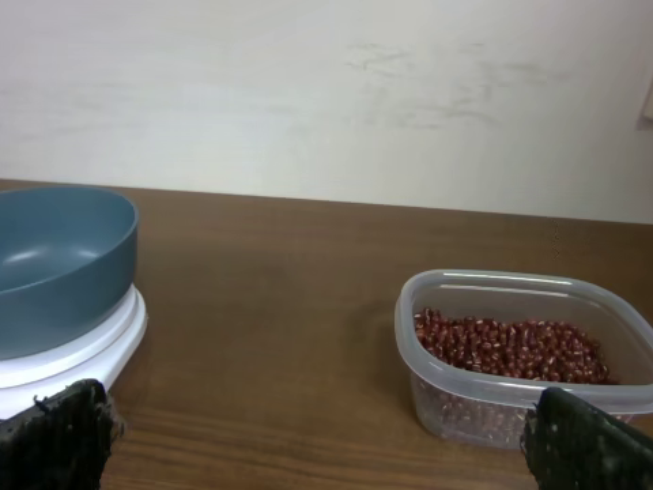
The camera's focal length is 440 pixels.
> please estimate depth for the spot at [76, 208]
around 14.8 inches
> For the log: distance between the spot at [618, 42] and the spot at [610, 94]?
around 2.3 inches
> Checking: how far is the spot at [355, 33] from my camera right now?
around 21.0 inches
